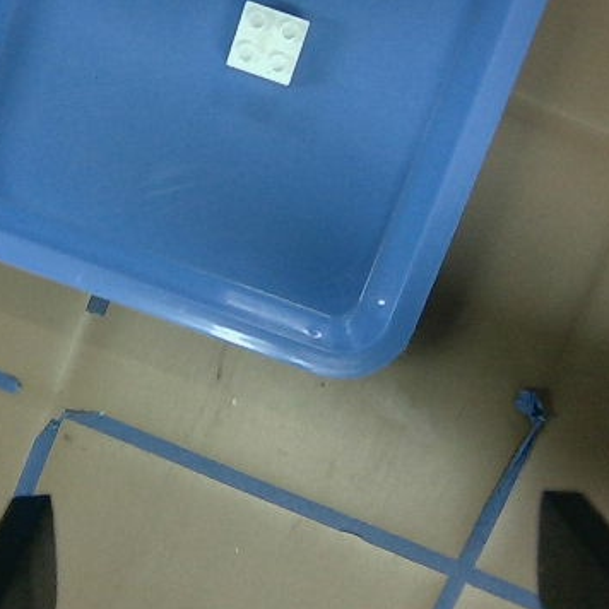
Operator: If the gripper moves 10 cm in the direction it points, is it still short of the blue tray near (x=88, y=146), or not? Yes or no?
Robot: Yes.
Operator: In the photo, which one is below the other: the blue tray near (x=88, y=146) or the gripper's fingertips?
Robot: The gripper's fingertips.
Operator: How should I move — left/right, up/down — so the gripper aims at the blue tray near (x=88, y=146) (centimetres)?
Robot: left: 9.2 / up: 6.6
